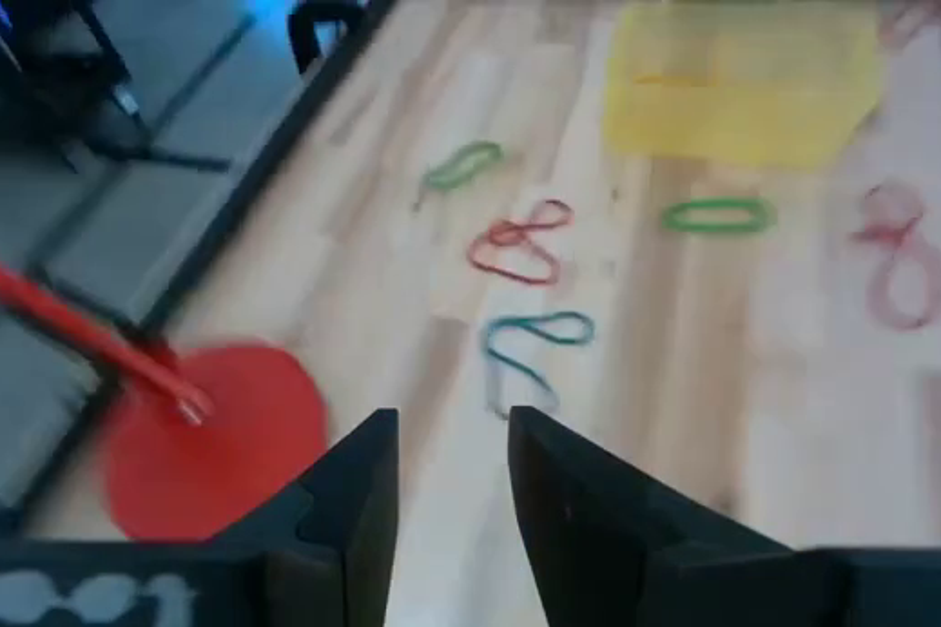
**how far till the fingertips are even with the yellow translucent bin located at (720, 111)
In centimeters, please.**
37.0 cm

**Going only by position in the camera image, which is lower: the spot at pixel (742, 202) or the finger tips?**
the finger tips

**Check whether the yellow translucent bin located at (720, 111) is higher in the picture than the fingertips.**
yes

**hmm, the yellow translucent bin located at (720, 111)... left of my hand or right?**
right

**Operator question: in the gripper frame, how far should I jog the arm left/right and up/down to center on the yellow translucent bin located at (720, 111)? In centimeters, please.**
22.4 cm right and 6.2 cm up

